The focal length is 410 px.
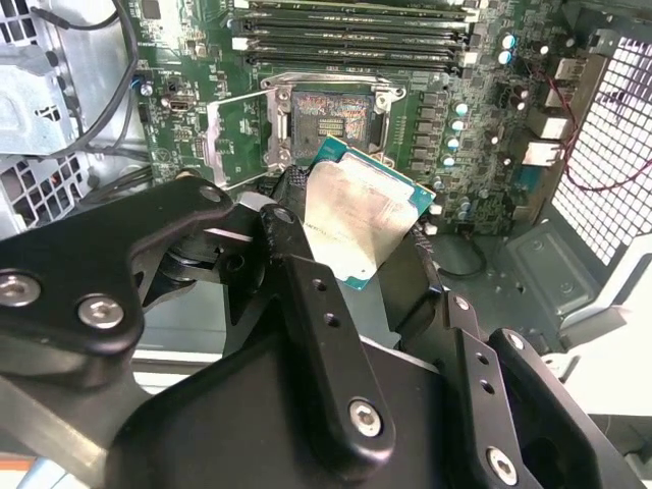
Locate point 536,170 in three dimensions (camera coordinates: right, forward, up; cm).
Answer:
(16.2, 30.6, 5.5)

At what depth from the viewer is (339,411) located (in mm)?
61

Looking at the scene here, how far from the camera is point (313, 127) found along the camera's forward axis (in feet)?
0.985

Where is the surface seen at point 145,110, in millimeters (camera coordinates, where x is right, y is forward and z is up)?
(-131, 294, 97)

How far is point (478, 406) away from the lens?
0.075 meters

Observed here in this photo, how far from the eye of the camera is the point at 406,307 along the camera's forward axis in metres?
0.125

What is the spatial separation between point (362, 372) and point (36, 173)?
30.7 centimetres

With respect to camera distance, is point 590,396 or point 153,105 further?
point 153,105

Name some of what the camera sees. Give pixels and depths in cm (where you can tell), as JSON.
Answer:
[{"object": "motherboard", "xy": [478, 153], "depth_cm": 31.2}, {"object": "cpu cover", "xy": [215, 143]}]

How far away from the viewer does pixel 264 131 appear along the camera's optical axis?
0.306 metres

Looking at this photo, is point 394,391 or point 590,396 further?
point 590,396

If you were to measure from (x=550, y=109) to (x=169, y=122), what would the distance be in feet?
0.896

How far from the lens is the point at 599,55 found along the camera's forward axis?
0.803 ft

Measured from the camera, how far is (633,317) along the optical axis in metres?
0.218

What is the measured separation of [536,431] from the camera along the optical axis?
0.091 metres

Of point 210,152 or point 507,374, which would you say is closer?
point 507,374

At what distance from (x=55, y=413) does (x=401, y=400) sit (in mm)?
56
